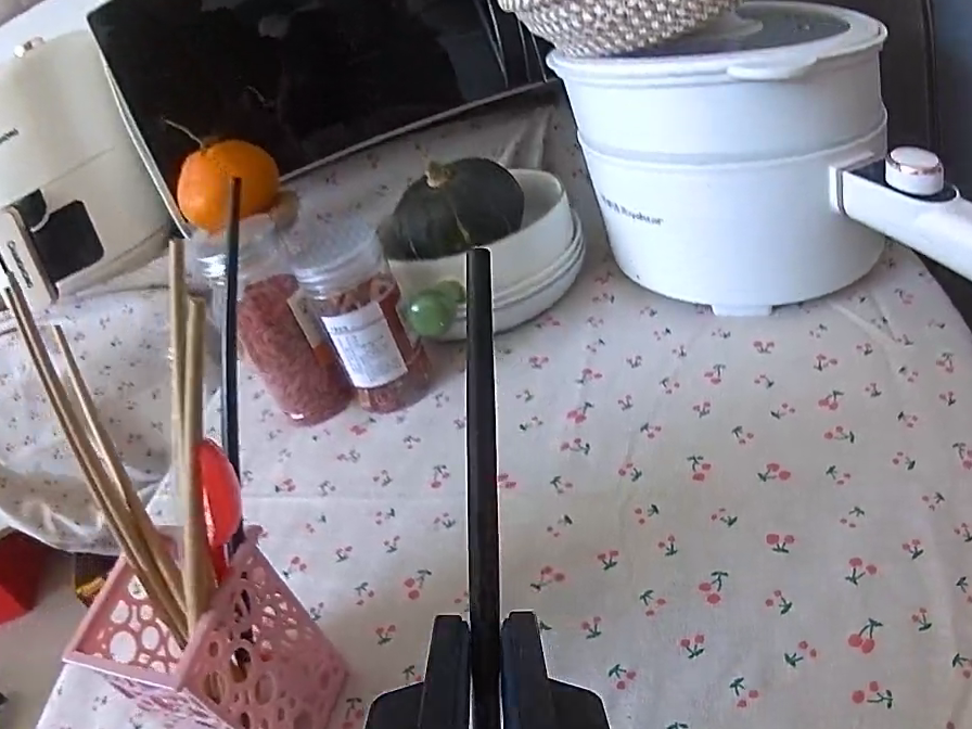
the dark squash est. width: 9.8 centimeters.
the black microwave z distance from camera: 48.3 centimeters.
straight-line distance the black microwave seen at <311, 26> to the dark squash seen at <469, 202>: 24.9 centimeters.
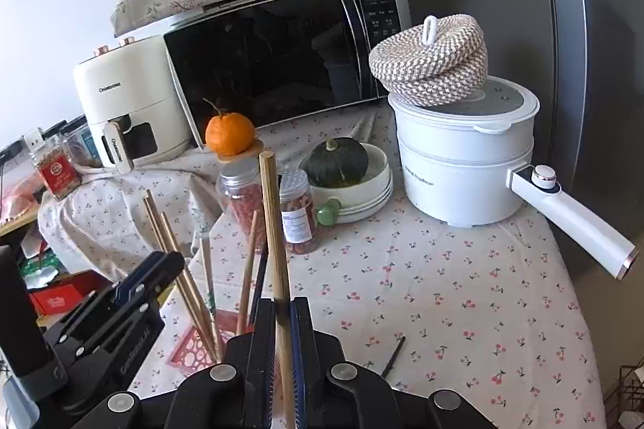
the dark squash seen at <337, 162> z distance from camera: 50.3 centimeters.
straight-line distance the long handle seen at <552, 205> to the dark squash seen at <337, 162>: 32.1 centimeters.
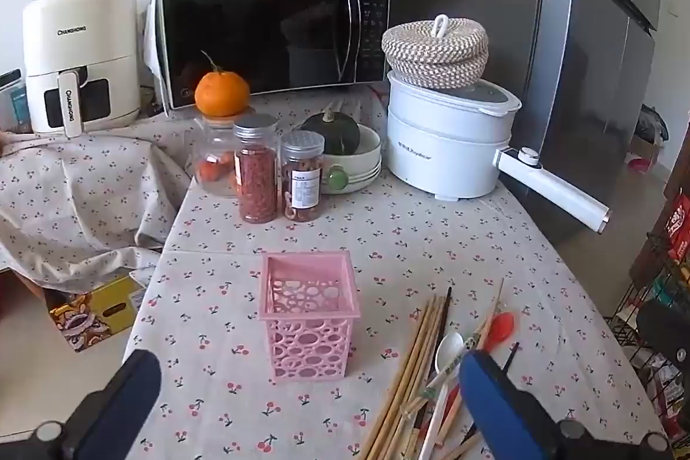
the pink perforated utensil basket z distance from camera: 28.8 centimeters.
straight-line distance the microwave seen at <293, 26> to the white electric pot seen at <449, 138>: 34.6 centimeters.
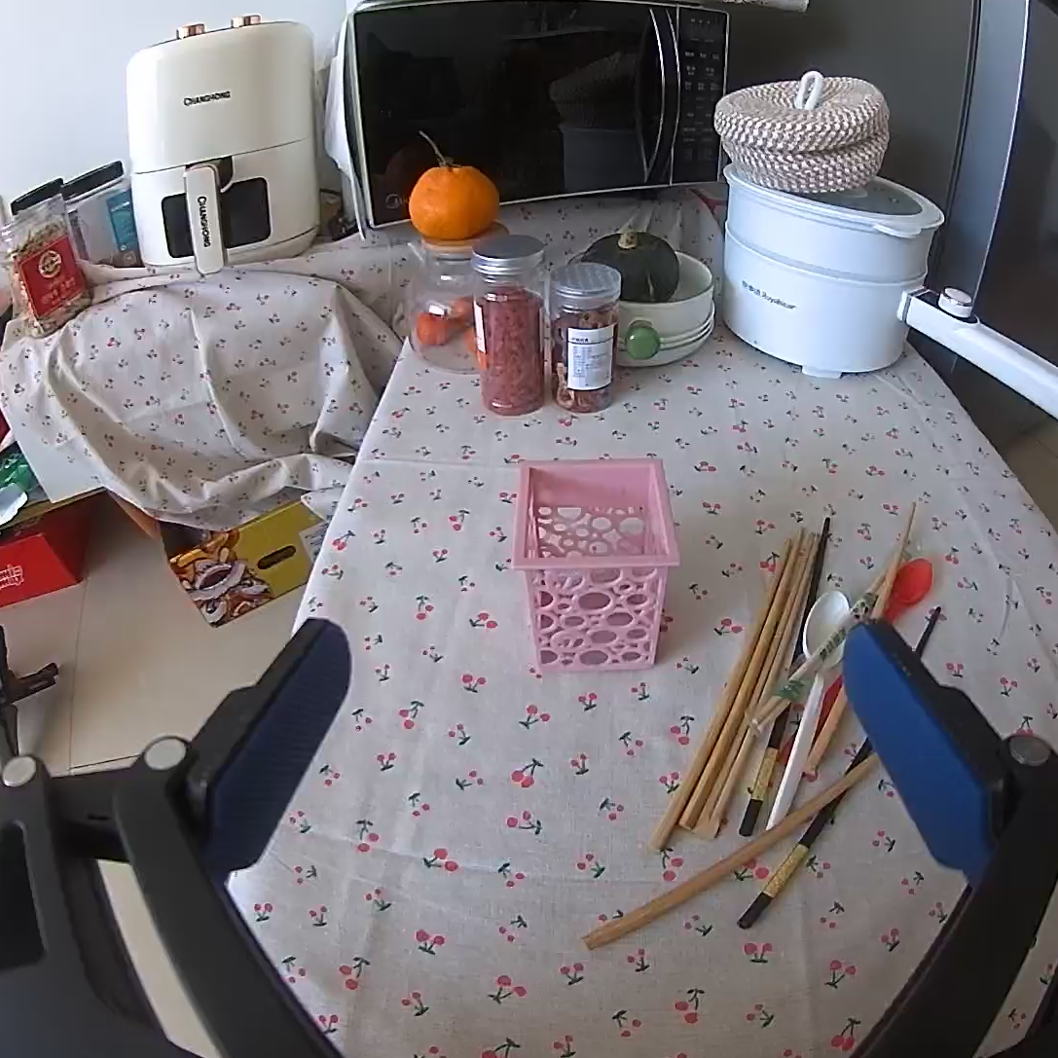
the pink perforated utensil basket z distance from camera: 28.9 centimeters.
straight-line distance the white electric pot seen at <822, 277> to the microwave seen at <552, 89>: 35.6 centimeters.
